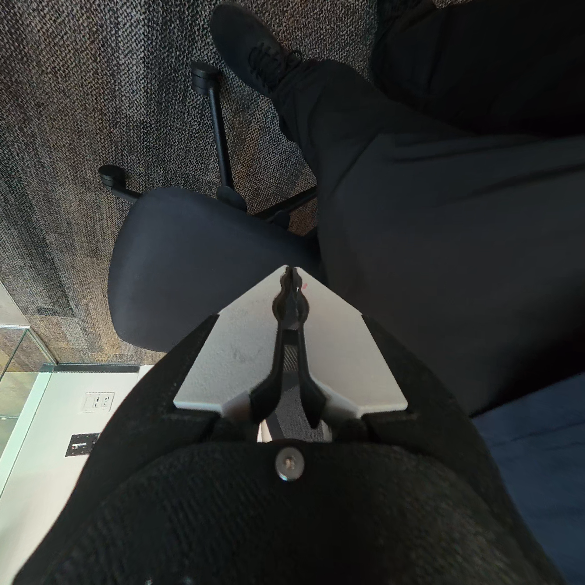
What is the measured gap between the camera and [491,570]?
38 mm

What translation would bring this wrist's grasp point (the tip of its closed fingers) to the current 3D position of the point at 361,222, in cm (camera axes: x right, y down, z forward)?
(6.7, -5.2, 8.4)

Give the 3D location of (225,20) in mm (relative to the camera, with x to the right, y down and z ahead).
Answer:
(-135, -548, 495)

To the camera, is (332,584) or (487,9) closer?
(332,584)

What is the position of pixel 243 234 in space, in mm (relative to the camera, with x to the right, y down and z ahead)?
(-77, -93, 390)

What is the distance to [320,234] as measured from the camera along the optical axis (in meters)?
0.310

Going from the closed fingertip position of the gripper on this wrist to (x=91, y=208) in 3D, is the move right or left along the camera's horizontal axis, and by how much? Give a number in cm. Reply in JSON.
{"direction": "left", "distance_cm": 66.7}

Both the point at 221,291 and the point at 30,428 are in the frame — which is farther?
the point at 30,428

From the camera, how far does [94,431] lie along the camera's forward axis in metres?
1.598

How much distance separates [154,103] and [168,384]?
80.1cm

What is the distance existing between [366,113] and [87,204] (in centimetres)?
91.3

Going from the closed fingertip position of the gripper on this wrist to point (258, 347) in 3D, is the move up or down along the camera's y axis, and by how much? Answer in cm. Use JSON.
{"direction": "down", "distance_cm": 3.3}

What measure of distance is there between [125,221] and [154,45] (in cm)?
44.6

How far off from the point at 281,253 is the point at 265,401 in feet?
1.189

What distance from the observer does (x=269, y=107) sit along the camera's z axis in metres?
0.655

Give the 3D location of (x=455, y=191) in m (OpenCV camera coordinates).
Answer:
(0.121, -0.075, 0.182)

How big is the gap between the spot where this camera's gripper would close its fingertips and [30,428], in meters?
2.268

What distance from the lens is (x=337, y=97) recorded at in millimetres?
365

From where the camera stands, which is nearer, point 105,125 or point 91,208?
point 105,125

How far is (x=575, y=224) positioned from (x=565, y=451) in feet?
0.394

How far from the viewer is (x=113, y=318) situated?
0.577 metres

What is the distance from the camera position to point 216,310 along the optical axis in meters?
0.522

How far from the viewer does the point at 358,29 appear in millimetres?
553

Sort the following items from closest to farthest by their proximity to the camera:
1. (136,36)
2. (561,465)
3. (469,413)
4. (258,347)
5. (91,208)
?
(258,347)
(561,465)
(469,413)
(136,36)
(91,208)

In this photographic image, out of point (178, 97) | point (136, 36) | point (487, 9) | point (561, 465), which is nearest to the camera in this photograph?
point (561, 465)

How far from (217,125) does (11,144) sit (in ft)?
1.843

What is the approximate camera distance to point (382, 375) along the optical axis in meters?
0.072
